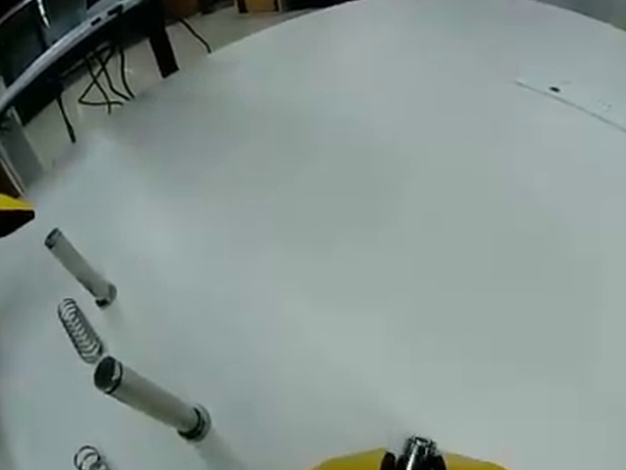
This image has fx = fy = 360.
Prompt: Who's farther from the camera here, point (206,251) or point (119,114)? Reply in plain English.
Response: Looks like point (119,114).

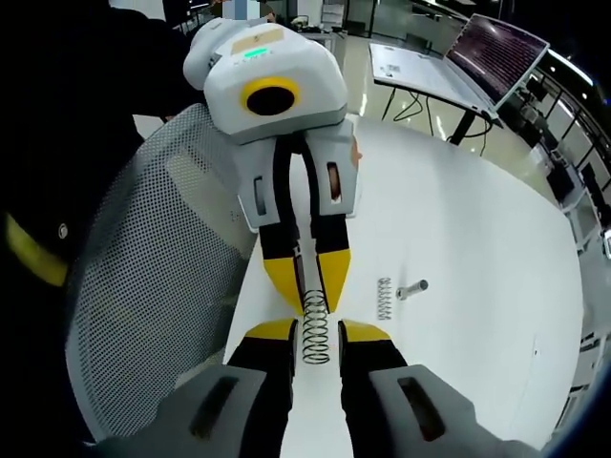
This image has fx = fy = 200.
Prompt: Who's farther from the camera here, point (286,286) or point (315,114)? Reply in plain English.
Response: Looks like point (286,286).

